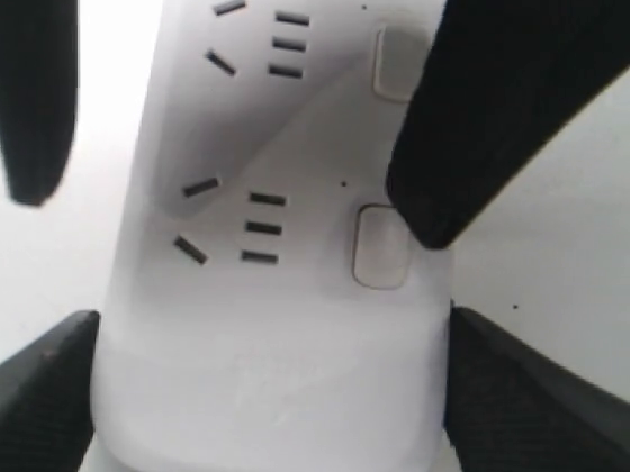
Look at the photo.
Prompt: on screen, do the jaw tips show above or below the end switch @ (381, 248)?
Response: The jaw tips appear below the end switch @ (381, 248) in the image.

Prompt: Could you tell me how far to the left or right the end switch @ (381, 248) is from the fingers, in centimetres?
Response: About 2.1 centimetres to the right.

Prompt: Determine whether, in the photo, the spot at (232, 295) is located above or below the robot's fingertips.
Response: The spot at (232, 295) appears above the robot's fingertips in the photo.

